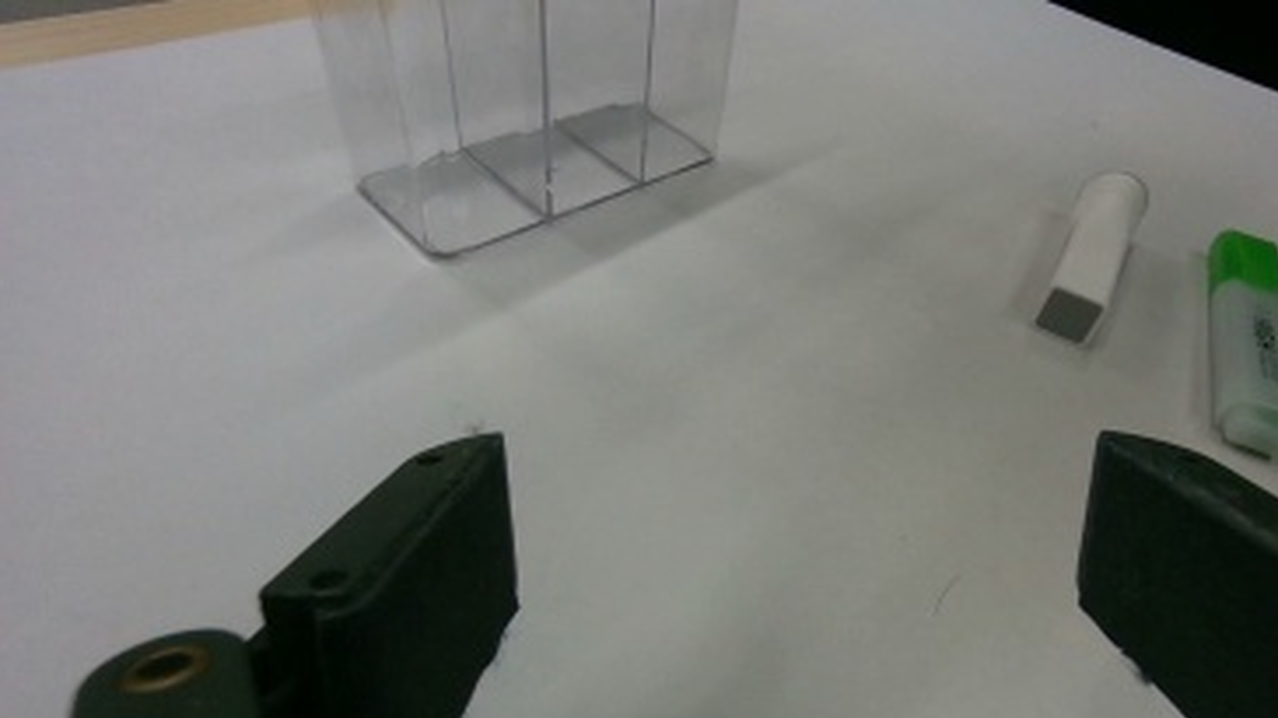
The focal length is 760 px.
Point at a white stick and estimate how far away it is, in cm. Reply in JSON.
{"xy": [1097, 257], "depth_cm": 26.4}
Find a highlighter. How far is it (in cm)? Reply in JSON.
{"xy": [1262, 341], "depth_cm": 25.4}
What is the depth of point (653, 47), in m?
0.248
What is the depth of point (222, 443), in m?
0.185
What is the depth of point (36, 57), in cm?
32.6
